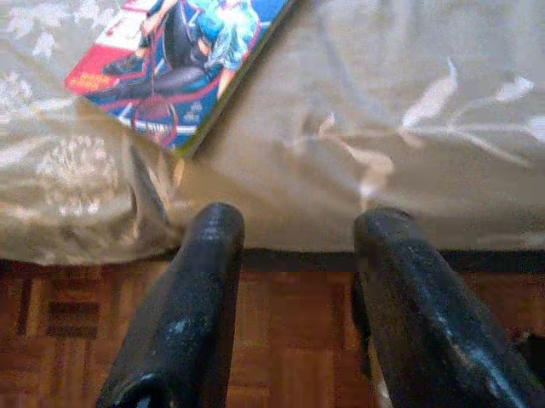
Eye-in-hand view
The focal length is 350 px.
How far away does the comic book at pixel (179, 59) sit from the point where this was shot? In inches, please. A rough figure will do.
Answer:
about 10 inches
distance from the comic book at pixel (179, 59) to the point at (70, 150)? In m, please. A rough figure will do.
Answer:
about 0.11 metres
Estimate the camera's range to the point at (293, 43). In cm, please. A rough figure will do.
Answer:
about 24 centimetres
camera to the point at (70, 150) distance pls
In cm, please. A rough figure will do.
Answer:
about 26 centimetres
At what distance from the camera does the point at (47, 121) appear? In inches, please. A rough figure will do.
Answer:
about 10 inches
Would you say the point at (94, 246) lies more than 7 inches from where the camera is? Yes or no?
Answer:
yes
